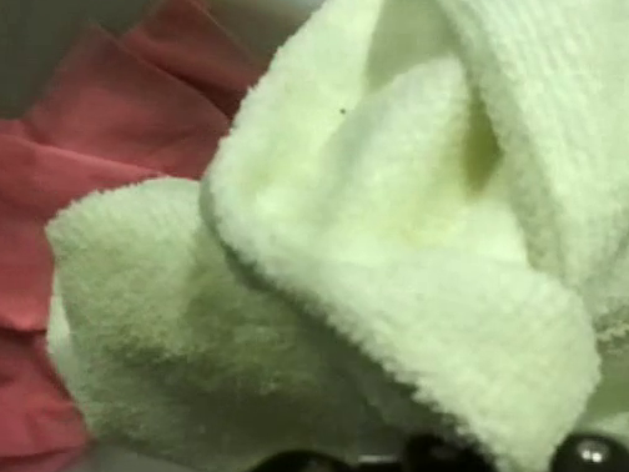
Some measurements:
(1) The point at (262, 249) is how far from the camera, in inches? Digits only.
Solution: 5.1
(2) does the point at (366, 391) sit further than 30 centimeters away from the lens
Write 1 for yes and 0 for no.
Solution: 0
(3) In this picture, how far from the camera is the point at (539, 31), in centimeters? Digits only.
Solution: 12.8
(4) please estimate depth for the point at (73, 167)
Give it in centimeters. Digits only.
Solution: 43.1
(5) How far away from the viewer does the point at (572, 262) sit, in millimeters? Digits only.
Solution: 128
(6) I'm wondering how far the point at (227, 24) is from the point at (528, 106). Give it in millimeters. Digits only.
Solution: 310
